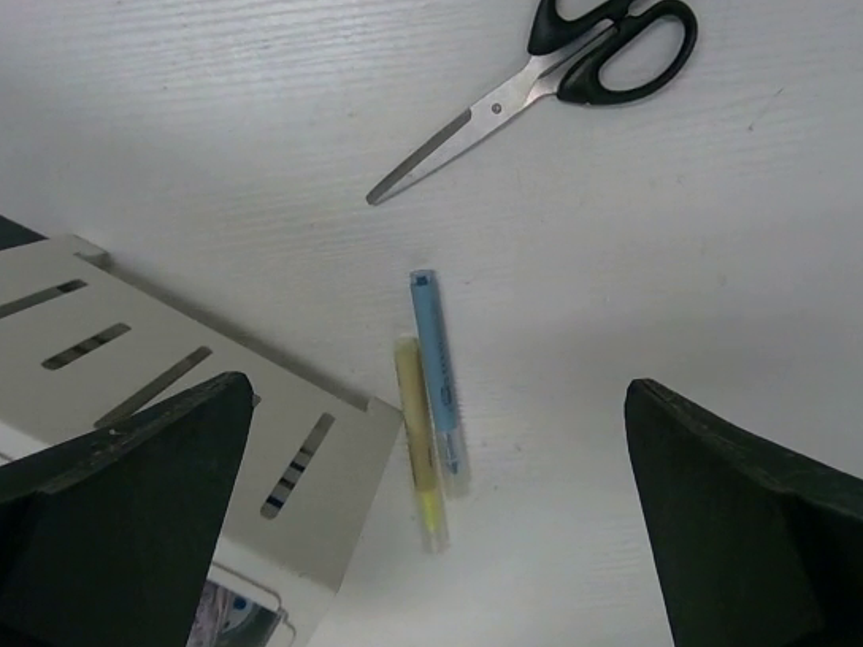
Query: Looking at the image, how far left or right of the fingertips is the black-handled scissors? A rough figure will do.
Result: Looks like 4 cm to the right.
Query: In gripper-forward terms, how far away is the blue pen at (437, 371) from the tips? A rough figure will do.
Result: Roughly 9 cm ahead of the tips.
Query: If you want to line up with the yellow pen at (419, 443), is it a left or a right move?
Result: Left, that's it.
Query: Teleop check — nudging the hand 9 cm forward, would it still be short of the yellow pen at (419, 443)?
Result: No.
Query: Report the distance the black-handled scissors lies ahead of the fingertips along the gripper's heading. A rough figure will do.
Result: Approx. 17 cm.
